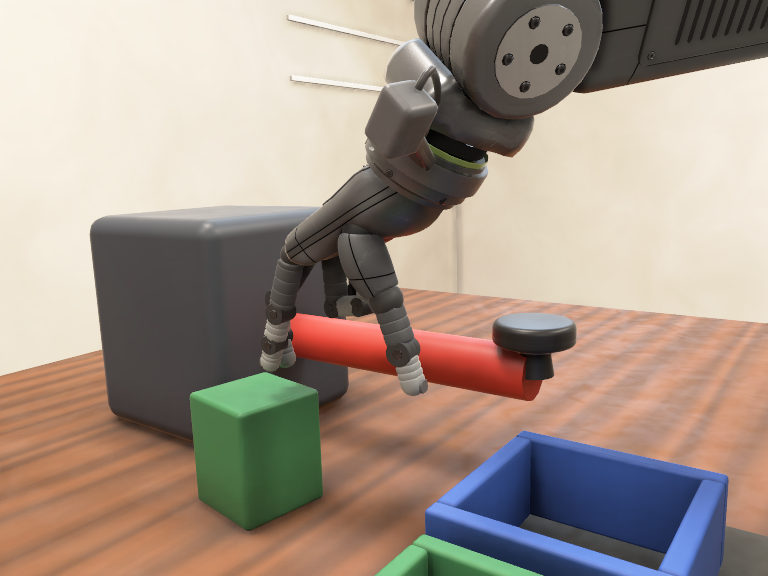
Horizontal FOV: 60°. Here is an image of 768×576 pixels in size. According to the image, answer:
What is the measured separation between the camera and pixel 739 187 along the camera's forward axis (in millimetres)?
2682

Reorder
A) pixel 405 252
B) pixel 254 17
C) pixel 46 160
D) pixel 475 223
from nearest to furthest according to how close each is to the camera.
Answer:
pixel 46 160 < pixel 254 17 < pixel 405 252 < pixel 475 223

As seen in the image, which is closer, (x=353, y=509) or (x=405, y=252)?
(x=353, y=509)

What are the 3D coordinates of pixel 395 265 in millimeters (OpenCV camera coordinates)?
(53, -103, 3037)

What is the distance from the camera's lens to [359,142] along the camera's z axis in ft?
9.013

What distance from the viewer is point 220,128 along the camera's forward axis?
7.053 feet

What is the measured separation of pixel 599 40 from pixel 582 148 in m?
2.900

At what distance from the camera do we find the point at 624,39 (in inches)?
11.94

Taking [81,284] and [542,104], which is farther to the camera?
[81,284]

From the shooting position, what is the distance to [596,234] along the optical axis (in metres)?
3.051

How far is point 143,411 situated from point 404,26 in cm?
272.5

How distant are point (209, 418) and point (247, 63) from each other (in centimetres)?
202.7

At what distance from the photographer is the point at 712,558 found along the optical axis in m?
0.285

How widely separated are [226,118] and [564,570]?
211.0cm

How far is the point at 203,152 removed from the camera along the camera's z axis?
2.102m

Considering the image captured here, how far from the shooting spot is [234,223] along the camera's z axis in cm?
49.0

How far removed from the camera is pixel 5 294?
1.644 m

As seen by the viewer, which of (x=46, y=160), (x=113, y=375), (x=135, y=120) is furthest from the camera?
(x=135, y=120)

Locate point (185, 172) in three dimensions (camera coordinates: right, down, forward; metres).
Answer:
(-0.617, -0.359, 2.052)

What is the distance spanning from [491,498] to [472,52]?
20.5 cm

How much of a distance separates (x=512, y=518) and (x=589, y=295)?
2920 millimetres

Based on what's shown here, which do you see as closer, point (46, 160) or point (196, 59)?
point (46, 160)

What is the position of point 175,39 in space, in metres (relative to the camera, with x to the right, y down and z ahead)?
(-0.626, -0.746, 1.984)
